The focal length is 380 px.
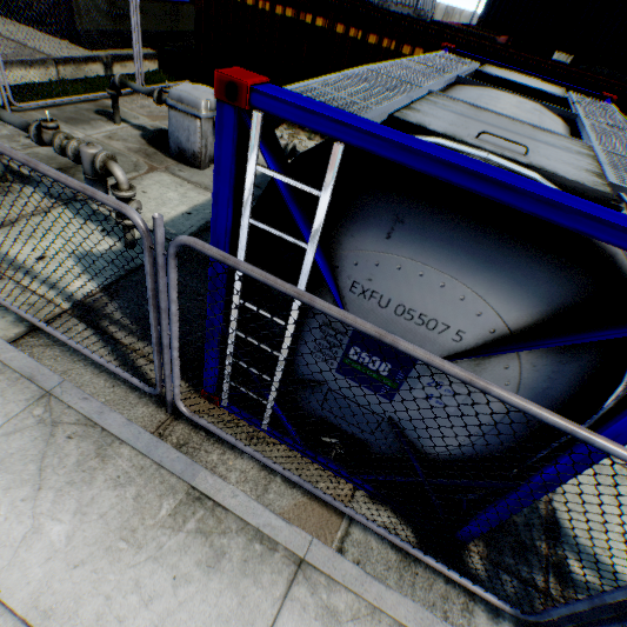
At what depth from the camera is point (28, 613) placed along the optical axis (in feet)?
7.89

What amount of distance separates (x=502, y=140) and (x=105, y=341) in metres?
4.28

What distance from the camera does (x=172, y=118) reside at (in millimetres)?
7699

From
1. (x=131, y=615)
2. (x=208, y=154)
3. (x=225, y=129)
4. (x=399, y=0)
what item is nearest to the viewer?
(x=225, y=129)

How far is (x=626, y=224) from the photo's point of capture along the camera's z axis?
1.75 m

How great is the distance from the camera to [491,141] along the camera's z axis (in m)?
2.48

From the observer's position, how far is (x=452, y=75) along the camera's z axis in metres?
4.48

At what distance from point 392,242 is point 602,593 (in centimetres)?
269

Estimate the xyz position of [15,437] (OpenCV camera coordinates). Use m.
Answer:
(-2.71, 1.13, 3.25)

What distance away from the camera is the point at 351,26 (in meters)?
9.78

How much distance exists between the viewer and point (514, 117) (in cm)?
342

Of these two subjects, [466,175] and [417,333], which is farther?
[417,333]

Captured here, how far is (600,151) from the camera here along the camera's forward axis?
3.05 m

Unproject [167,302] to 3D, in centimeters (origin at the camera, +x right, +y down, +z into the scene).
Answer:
(-113, -7, 287)

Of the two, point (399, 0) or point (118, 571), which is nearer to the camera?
point (118, 571)

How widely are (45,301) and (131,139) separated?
220 inches

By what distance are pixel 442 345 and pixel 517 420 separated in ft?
2.64

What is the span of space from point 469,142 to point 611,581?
4.24m

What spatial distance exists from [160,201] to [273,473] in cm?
541

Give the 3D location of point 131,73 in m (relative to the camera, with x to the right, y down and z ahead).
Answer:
(-5.83, -7.59, 12.21)

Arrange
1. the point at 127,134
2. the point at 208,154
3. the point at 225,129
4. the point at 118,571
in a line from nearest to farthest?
the point at 225,129
the point at 118,571
the point at 208,154
the point at 127,134

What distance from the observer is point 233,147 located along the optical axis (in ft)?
7.57

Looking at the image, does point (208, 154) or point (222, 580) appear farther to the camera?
point (208, 154)
